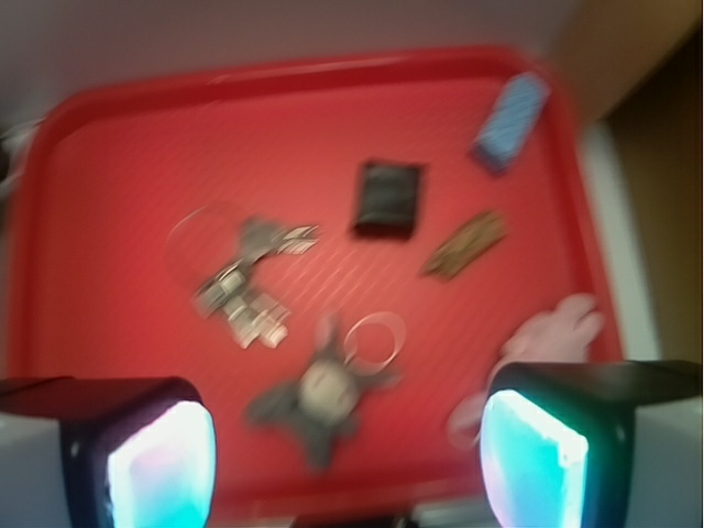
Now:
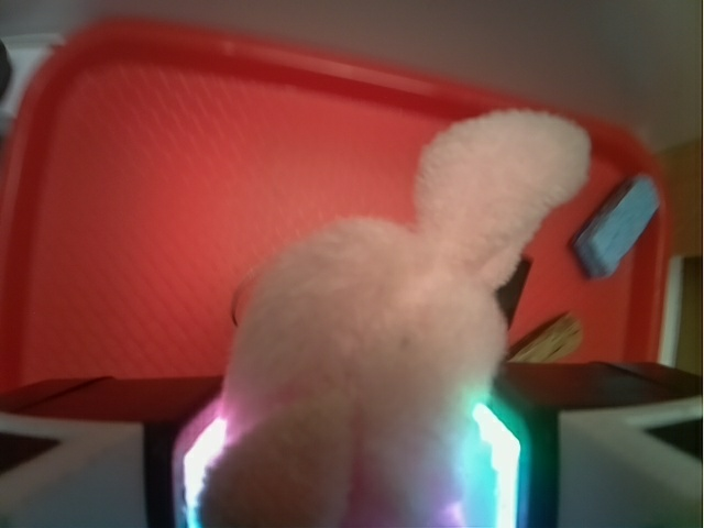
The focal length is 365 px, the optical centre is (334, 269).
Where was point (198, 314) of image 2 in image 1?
[153, 293]
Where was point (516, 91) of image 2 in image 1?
[371, 47]
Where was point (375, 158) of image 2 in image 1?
[270, 135]
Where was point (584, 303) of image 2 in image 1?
[499, 197]
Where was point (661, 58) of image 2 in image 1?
out of view
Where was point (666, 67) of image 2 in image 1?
out of view
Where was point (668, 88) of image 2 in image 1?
out of view
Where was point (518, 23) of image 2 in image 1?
out of view
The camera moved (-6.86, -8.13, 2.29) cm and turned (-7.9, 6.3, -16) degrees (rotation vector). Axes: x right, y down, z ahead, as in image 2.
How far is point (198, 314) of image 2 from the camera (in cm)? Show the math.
Match in image 1: (153, 293)
Lens distortion: small
Corrected for the turn = (153, 293) rotated by (7.9, -6.3, 16) degrees = (106, 183)
Shift in y = 183 - 314 = -131 px
Pixels from centre = 183 - 269 = -86 px
Depth = (focal length × move down - pixels from centre × move ahead) / shift = (365 × (-8.13) - (-86) × 2.29) / (-131) = (-2967.45 - (-196.94)) / (-131) = -2770.51 / (-131) = 21.1 cm
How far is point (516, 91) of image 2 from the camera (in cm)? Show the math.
Match in image 1: (371, 47)
Lens distortion: too large to triangulate
Estimated depth ≈ 23.2 cm
